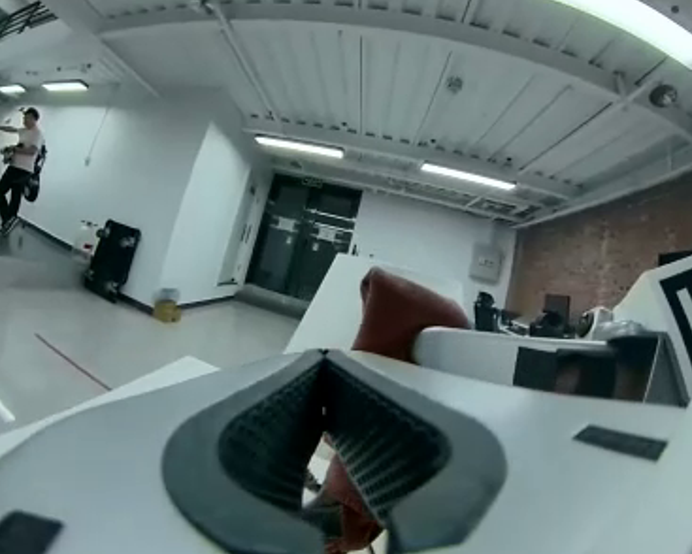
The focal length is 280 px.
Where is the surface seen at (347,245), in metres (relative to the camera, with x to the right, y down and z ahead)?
(0.037, -0.551, 5.074)

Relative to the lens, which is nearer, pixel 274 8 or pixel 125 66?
pixel 274 8

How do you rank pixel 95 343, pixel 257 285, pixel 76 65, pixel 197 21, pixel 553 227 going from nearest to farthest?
pixel 197 21 < pixel 95 343 < pixel 76 65 < pixel 553 227 < pixel 257 285

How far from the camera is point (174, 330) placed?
2793mm

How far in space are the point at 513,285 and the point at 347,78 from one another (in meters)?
4.412

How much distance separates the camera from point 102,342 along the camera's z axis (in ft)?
6.343

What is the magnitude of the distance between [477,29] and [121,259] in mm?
4111

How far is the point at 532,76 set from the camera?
1761mm

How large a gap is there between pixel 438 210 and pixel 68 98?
264.30 inches

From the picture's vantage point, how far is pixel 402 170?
13.915 feet

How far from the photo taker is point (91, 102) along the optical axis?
9.064 feet

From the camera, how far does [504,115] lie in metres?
2.394

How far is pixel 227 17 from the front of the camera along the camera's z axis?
4.835 feet

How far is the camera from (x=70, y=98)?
2754 mm

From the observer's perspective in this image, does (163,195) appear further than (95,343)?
Yes

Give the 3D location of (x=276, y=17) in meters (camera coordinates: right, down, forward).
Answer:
(-0.477, -1.851, 1.467)

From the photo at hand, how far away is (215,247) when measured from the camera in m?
3.888

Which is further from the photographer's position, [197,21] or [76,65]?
[76,65]

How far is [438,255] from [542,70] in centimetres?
357.4

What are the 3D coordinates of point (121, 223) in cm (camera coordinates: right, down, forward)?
(-273.7, -54.8, 282.1)

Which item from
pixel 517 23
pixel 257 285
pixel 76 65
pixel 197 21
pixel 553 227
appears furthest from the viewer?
pixel 257 285

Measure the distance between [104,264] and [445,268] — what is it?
200.31 inches

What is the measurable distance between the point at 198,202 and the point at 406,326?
143.04 inches
